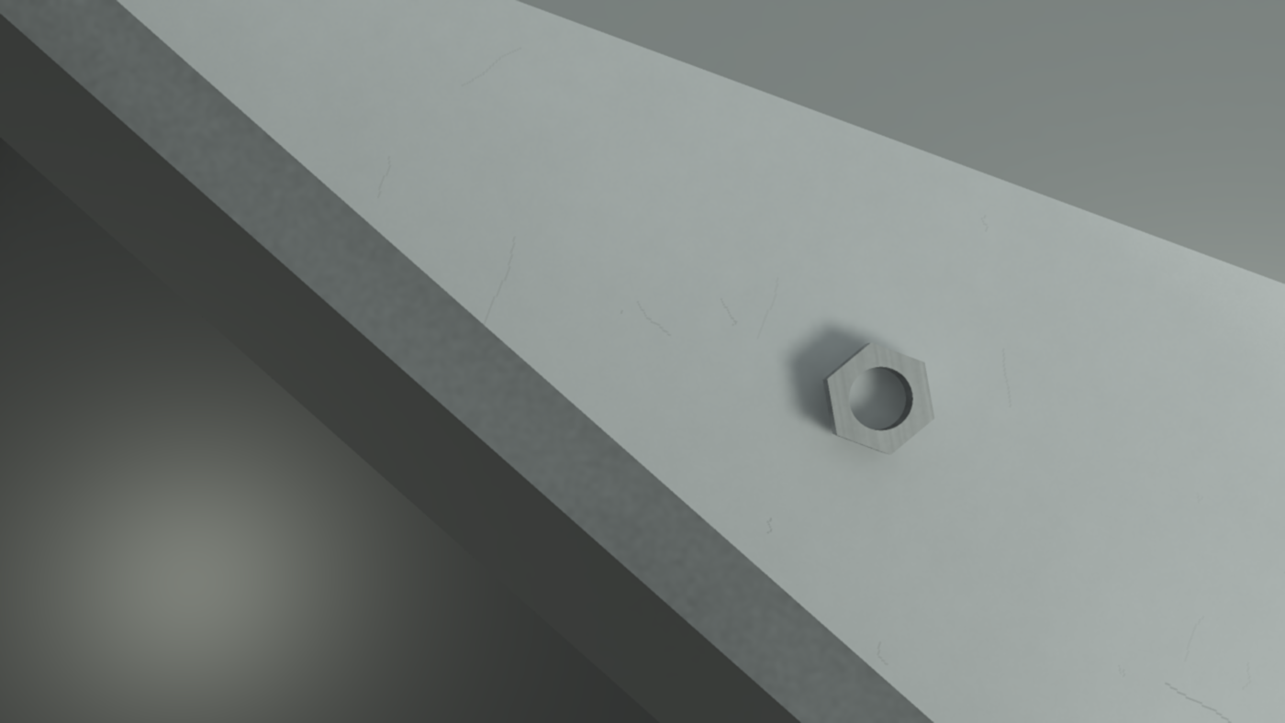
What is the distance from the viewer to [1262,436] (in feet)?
0.958

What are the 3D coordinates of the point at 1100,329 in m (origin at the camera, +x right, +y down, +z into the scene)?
(0.077, -0.005, 0.293)

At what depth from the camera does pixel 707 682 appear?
12.3 centimetres

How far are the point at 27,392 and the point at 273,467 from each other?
0.141 feet

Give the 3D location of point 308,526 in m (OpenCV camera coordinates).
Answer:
(-0.055, 0.027, 0.291)

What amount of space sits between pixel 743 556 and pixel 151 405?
101 millimetres

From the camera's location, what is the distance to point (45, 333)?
11.49 inches

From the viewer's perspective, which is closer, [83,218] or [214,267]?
[214,267]

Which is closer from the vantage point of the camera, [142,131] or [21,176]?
[142,131]

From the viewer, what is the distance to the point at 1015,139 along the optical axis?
115.6 centimetres

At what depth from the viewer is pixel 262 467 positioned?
291 mm

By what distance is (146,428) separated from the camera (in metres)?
0.291

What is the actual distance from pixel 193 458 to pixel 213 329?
0.85 inches

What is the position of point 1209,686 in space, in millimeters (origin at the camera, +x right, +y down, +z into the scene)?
(94, 54, 291)

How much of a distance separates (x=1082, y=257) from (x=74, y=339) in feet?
0.553

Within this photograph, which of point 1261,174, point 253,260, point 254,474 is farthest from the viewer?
point 1261,174

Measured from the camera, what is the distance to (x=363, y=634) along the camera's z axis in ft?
0.952

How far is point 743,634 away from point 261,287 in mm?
53

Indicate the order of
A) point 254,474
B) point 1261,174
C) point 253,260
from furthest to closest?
point 1261,174 → point 254,474 → point 253,260

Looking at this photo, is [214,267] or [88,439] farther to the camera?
[88,439]

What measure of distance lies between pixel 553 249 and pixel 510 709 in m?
0.077

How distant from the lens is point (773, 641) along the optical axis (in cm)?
17.0

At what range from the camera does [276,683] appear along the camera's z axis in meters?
0.290
